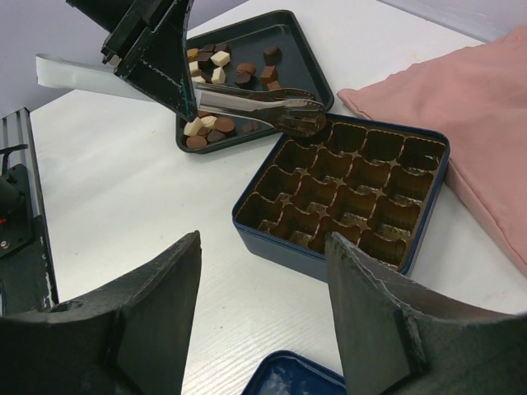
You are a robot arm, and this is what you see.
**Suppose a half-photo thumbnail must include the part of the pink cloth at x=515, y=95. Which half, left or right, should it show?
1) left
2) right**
2

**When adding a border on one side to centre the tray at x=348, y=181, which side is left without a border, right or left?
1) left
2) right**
1

